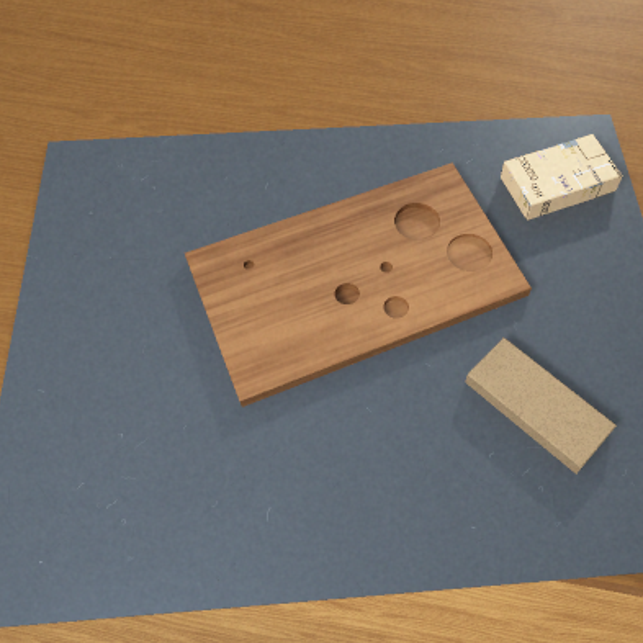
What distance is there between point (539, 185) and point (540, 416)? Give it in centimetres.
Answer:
17.1
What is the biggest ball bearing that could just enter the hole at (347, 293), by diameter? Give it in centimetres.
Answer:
1.6
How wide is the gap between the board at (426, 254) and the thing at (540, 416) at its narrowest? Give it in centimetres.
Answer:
2.6
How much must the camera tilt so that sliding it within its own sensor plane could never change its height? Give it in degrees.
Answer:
29
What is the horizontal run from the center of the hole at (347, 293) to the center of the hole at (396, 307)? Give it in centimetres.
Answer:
3.3
